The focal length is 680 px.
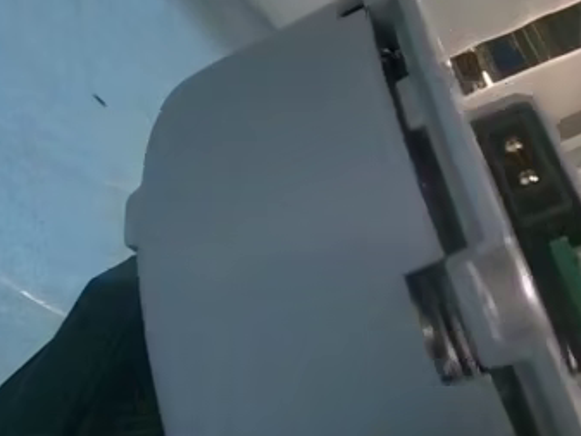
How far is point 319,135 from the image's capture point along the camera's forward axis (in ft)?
0.229

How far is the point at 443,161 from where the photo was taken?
6.6cm

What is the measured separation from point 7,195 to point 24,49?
73 millimetres

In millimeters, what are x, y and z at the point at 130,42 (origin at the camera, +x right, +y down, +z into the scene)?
(-83, -93, 364)

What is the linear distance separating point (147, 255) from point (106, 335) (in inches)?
0.47

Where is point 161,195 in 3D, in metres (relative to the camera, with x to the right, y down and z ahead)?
(-0.014, -0.002, 0.076)

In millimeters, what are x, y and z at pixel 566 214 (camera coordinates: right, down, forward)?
(30, 0, 71)

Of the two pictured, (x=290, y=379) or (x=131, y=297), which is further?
(x=131, y=297)

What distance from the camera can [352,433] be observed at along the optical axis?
61 millimetres

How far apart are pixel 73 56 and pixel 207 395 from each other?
259mm

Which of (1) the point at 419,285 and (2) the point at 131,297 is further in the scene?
(2) the point at 131,297

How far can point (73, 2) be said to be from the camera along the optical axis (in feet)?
1.049

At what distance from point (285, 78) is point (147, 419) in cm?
4.1

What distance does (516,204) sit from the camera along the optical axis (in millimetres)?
73

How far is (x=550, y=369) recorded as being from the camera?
0.059 metres

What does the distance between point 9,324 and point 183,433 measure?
14.0 centimetres

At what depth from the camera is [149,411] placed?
0.079 metres

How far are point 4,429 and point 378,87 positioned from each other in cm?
5.1

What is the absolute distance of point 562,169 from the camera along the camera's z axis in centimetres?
7.3

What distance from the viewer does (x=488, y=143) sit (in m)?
0.076
